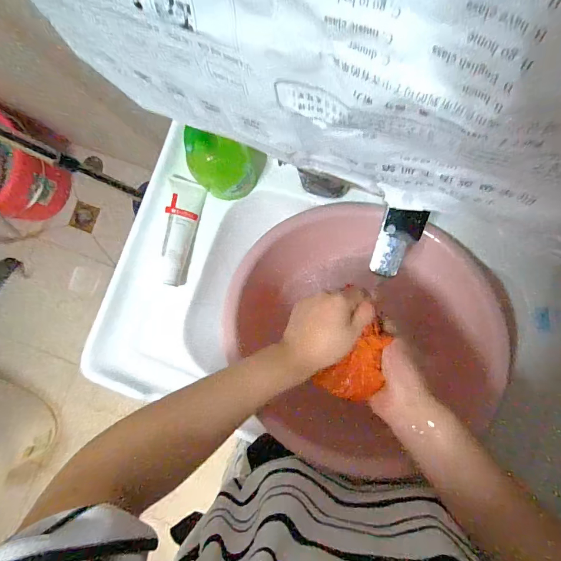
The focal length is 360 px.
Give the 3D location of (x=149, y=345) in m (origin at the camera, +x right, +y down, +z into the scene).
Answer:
(-0.202, 0.102, 0.575)

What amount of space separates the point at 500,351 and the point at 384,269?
17.8 centimetres

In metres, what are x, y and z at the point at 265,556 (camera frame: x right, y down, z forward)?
(-0.008, 0.173, 0.226)

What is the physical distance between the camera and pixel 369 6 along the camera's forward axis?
0.125 meters

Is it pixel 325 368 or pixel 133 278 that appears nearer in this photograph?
pixel 325 368

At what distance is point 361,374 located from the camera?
0.383 meters

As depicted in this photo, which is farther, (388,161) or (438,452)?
(438,452)

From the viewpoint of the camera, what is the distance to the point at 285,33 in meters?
0.151

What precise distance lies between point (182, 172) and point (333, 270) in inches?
11.37

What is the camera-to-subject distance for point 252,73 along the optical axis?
0.593 ft

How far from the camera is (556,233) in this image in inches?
19.05

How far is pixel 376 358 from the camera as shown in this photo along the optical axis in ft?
1.246

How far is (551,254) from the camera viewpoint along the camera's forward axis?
49.1 cm

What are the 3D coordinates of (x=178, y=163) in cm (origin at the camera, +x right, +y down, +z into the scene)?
(-15.7, -18.2, 58.2)

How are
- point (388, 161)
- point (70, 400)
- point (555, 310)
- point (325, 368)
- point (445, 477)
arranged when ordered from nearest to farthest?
point (388, 161) → point (445, 477) → point (325, 368) → point (555, 310) → point (70, 400)

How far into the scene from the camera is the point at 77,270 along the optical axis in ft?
6.073

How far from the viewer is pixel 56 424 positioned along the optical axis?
1479mm

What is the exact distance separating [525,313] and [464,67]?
51.2 cm

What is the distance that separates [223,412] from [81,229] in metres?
1.711

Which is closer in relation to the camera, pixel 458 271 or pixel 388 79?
pixel 388 79

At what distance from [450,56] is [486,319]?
16.80 inches

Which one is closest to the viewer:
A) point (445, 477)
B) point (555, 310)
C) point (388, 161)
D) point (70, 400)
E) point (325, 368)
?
point (388, 161)

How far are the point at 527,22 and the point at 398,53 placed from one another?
0.135ft
